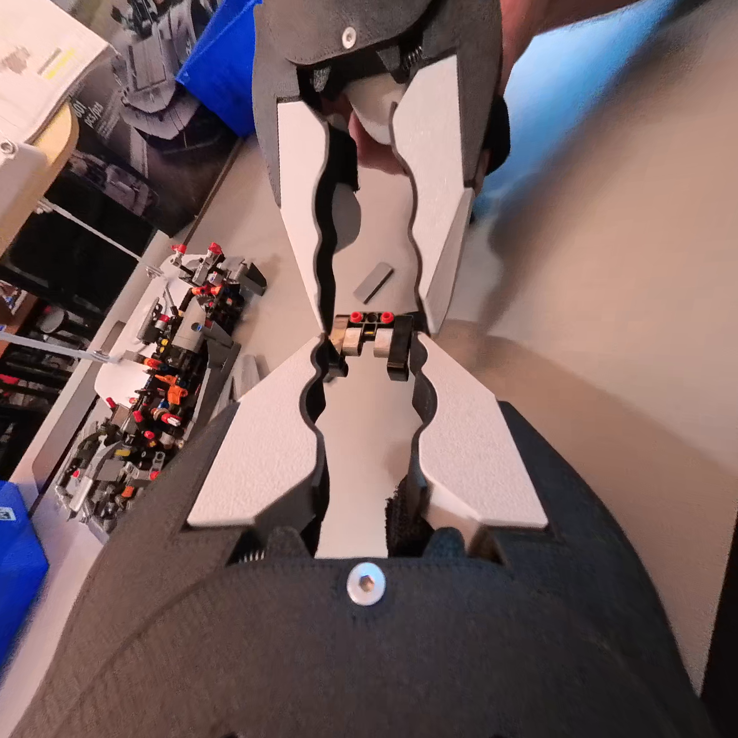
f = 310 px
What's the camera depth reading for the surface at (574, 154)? The surface at (574, 154) lies at roughly 18.0 centimeters from the camera.
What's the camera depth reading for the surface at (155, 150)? The surface at (155, 150) lies at roughly 43.5 centimeters from the camera.
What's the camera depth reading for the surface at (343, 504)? The surface at (343, 504) lies at roughly 17.7 centimeters from the camera.
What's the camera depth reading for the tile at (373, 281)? The tile at (373, 281) lies at roughly 22.6 centimeters from the camera.
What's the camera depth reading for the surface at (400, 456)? The surface at (400, 456) lies at roughly 17.0 centimeters from the camera.
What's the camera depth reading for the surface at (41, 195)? The surface at (41, 195) lies at roughly 29.0 centimeters from the camera.
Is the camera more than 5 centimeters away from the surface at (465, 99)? Yes.
